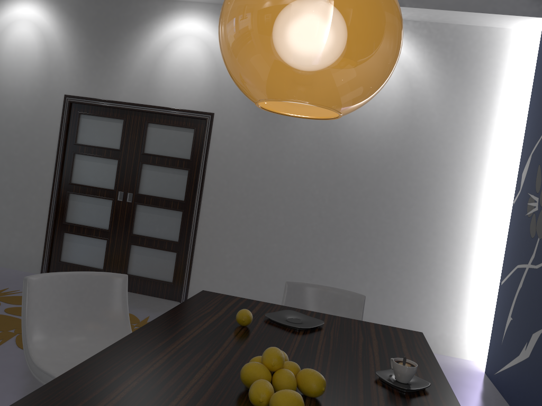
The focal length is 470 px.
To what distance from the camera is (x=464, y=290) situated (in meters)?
4.54

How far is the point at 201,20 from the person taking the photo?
4.98m

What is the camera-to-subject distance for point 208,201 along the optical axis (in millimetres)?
4983

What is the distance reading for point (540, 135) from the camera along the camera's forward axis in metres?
3.77

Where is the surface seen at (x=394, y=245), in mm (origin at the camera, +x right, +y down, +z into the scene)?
(1225, 417, 4651)

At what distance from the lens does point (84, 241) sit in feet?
17.3

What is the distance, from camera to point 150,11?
5086 millimetres

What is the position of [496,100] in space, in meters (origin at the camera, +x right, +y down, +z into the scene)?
(2.15, -0.98, 4.48)

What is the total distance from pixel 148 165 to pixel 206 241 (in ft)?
3.49

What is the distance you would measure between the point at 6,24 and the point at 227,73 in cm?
271

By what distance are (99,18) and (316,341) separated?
4.69 meters

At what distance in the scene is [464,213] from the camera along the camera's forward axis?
4.54 metres

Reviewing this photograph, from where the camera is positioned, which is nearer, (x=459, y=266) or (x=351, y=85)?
(x=351, y=85)

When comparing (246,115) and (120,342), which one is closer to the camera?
(120,342)

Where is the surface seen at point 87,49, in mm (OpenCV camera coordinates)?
(-2044, -1703, 5216)

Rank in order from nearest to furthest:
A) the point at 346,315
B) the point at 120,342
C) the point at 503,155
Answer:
the point at 120,342 → the point at 346,315 → the point at 503,155

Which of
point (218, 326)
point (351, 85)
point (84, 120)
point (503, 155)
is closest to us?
point (351, 85)

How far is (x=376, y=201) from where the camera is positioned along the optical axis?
4.68 meters

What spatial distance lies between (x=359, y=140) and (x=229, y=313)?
303 cm

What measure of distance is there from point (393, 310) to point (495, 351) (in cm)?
98

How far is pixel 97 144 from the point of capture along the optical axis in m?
5.24

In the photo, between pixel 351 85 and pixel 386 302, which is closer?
pixel 351 85

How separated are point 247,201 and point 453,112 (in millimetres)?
2214
